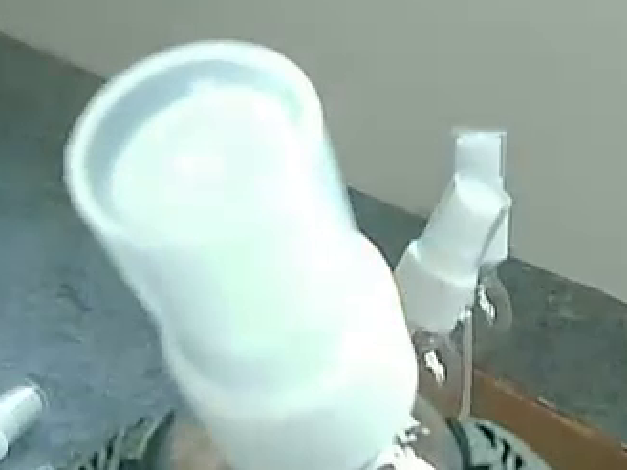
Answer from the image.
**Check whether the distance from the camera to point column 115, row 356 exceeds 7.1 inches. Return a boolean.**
True

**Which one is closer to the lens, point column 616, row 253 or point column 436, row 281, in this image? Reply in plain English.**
Point column 436, row 281 is in front.

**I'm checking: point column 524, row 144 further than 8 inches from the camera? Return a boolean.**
True

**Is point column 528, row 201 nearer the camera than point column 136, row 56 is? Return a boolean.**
True

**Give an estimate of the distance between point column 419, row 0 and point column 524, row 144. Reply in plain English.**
I'd say 3.7 inches.

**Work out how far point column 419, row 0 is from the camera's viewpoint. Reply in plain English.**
I'd estimate 18.2 inches.

